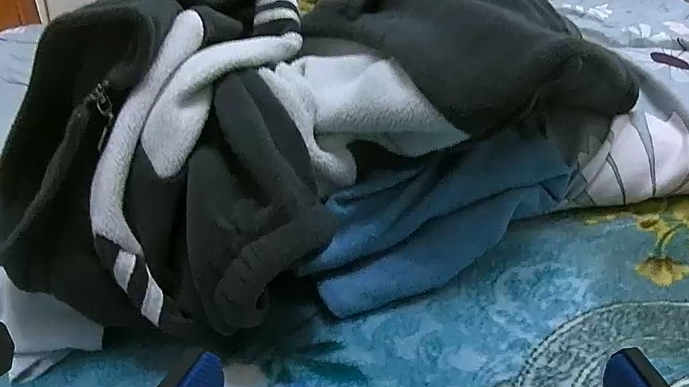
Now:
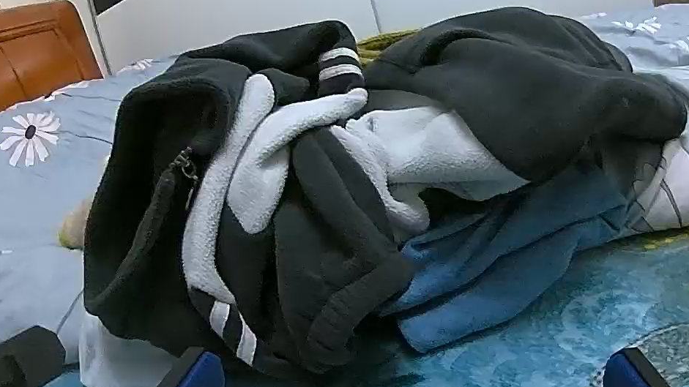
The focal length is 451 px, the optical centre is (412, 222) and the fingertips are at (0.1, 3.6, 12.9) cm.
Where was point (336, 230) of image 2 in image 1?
[254, 177]
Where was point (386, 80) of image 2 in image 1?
[323, 25]
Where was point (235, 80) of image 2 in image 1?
[162, 12]
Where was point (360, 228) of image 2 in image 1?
[279, 175]
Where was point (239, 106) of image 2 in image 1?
[164, 40]
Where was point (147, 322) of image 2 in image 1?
[49, 272]
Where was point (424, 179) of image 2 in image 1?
[354, 128]
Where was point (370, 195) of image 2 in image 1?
[294, 142]
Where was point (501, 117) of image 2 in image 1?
[443, 64]
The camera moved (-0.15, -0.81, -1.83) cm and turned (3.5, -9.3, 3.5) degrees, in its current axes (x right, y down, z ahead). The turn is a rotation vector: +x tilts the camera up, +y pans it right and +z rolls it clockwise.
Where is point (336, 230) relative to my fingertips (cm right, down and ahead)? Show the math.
Same point in image 1: (254, 177)
Lens distortion: too large to triangulate
Depth by eye ~ 19.3 cm
Right of the camera = (x - centre x) * depth / focal length = (336 - 412) * 19.3 / 451 = -3.3 cm
Down from the camera = (y - centre y) * depth / focal length = (230 - 222) * 19.3 / 451 = 0.3 cm
From the fingertips = (right, down, depth) - fingertips = (-3.3, 0.3, 19.3) - (0.1, 3.6, 12.9) = (-3.4, -3.3, 6.4) cm
Would the fingertips close on that exact spot? no
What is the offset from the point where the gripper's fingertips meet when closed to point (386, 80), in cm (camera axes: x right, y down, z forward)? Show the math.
Same point in image 1: (323, 25)
Lens distortion: too large to triangulate
Depth by eye ~ 26.7 cm
Right of the camera ~ -1.6 cm
Down from the camera ~ -8.7 cm
From the fingertips = (right, down, depth) - fingertips = (-1.6, -8.7, 26.7) - (0.1, 3.6, 12.9) = (-1.7, -12.3, 13.8) cm
Would the fingertips close on that exact spot? no
